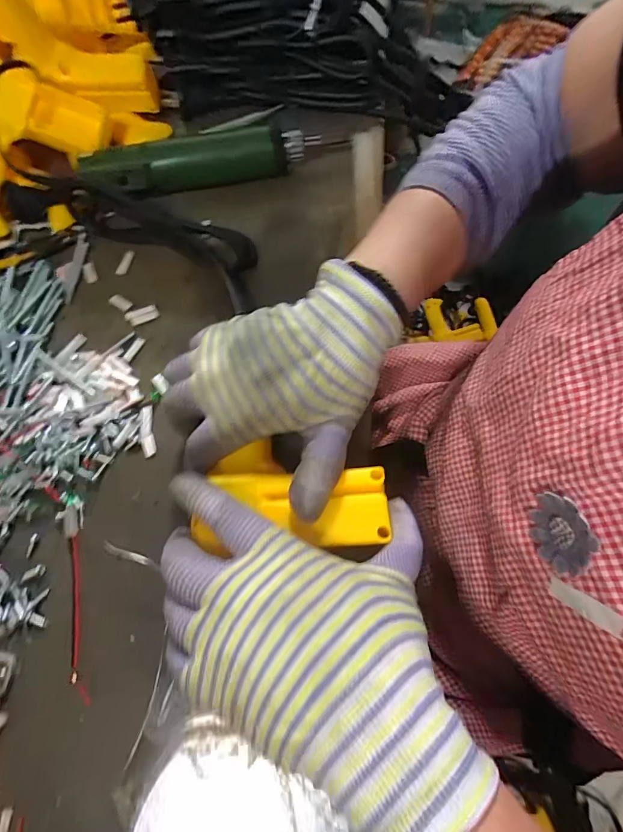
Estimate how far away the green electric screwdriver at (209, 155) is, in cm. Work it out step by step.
Opposite edges: (82, 180), (340, 140)
Real size across the view: about 24.4 cm
Apparent size = sqrt((340 - 82)^2 + (180 - 140)^2) = 261 px
Focal length: about 390 px
Distance = focal length * real size / apparent size = 390 * 24.4 / 261 = 36.5 cm
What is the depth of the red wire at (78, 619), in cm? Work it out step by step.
Opposite edges: (70, 538), (82, 699)
Real size across the view: about 10.3 cm
Apparent size = sqrt((82 - 70)^2 + (699 - 538)^2) = 161 px
Distance = focal length * real size / apparent size = 390 * 10.3 / 161 = 25.0 cm
